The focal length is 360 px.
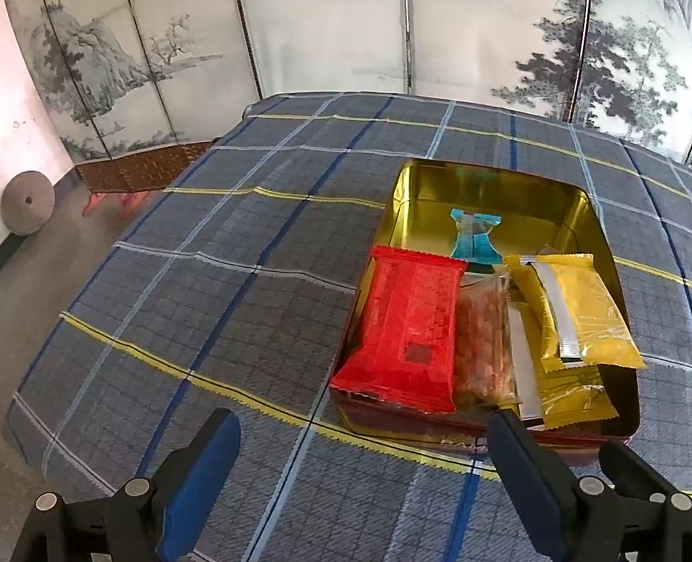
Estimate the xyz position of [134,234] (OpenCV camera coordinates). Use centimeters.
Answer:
(-25.5, -6.1, 37.5)

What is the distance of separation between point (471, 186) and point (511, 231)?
5.6 cm

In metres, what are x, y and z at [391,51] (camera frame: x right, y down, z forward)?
(0.122, -0.684, 0.892)

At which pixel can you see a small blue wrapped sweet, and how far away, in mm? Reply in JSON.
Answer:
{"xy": [475, 235], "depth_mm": 269}

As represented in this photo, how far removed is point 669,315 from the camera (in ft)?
0.720

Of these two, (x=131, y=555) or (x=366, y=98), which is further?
(x=366, y=98)

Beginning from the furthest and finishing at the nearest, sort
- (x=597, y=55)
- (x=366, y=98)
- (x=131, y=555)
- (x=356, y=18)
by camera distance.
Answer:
(x=356, y=18), (x=597, y=55), (x=366, y=98), (x=131, y=555)

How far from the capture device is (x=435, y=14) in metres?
0.762

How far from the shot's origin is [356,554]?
0.150m

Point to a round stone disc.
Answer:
[26,204]

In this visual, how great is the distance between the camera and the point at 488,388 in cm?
15.9

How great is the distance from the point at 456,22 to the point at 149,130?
4.219 ft

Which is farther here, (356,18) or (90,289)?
(356,18)

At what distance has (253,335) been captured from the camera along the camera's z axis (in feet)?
0.840

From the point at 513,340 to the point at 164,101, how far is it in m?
1.514

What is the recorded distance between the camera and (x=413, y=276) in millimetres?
213

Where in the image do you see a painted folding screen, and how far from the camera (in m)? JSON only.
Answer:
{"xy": [365, 10], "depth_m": 0.805}

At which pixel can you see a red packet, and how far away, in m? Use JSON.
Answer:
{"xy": [405, 328], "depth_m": 0.185}

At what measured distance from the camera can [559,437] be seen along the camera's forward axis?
0.138 meters

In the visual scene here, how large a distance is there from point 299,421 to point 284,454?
2.3 centimetres

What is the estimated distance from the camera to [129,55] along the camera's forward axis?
3.352 feet
